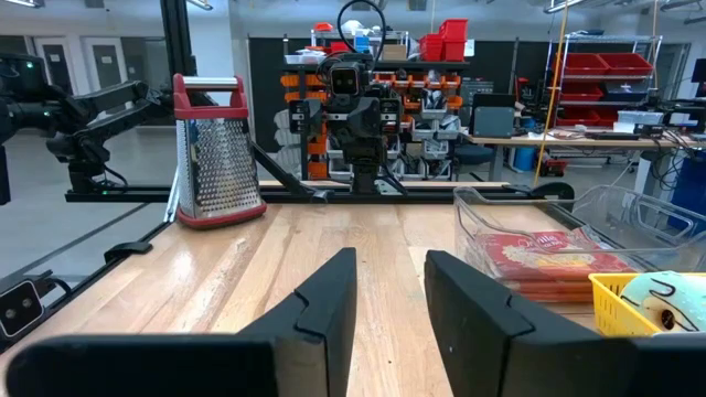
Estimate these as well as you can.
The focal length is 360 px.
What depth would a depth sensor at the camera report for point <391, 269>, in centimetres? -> 44.0
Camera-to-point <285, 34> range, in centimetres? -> 360.9
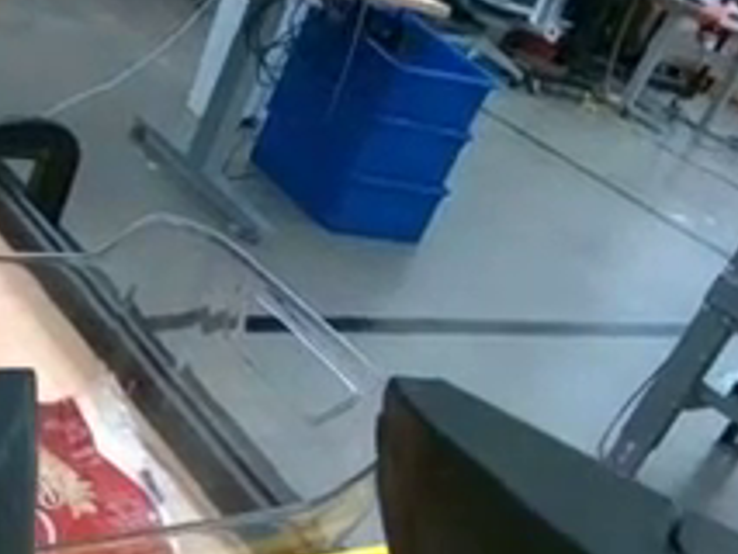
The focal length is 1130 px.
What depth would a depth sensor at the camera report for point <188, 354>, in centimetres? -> 58.2
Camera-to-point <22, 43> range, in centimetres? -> 374.1
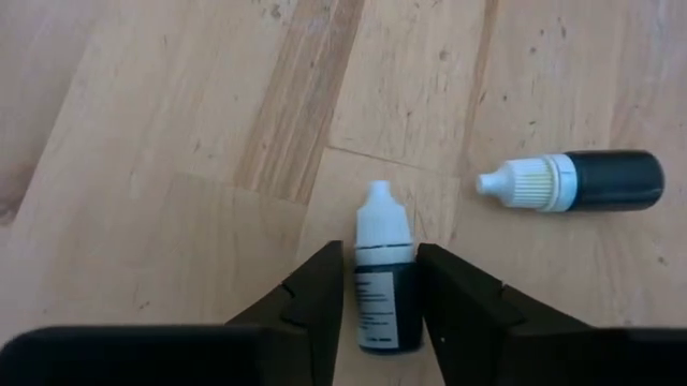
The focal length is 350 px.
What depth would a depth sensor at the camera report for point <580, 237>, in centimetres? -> 11.2
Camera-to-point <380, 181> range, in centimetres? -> 11.3
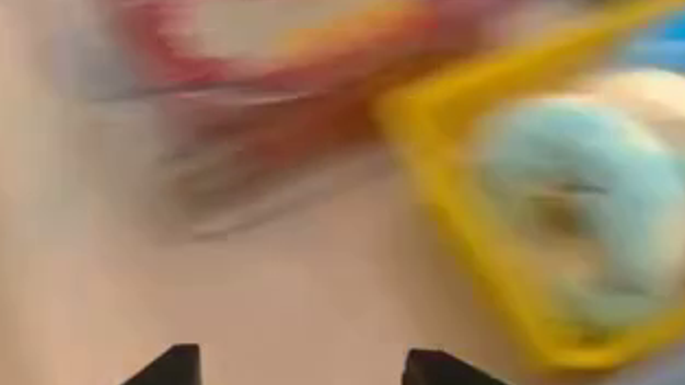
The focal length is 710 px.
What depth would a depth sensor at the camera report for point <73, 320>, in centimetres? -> 27.0
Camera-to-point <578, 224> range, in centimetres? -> 23.1
